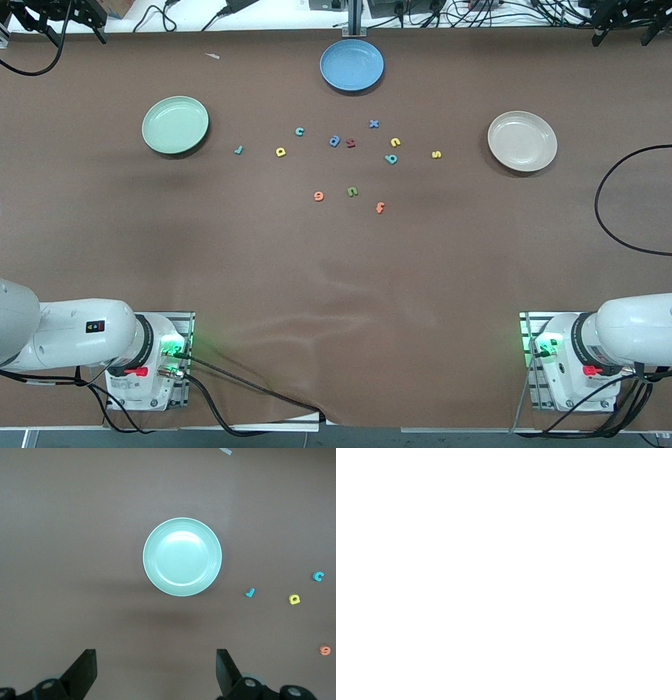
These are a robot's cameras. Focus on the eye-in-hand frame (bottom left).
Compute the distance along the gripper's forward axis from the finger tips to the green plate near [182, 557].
around 37.2 cm
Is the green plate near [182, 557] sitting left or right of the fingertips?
right
